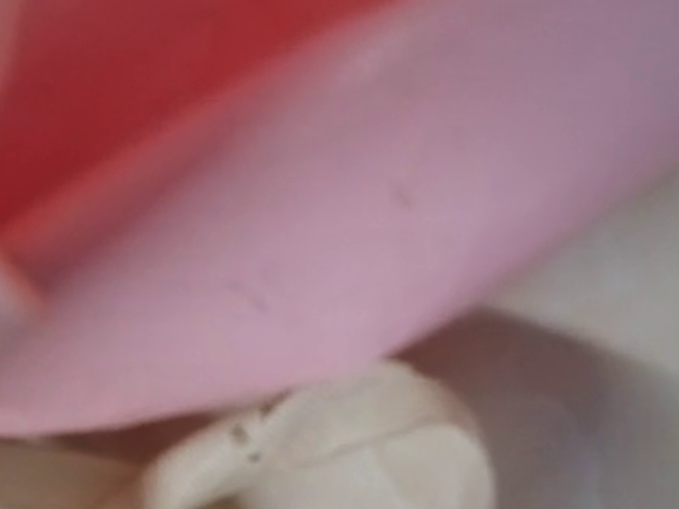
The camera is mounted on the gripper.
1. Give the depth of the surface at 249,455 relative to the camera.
about 104 mm
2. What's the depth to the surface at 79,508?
about 107 mm
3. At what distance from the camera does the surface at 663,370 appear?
about 100 mm
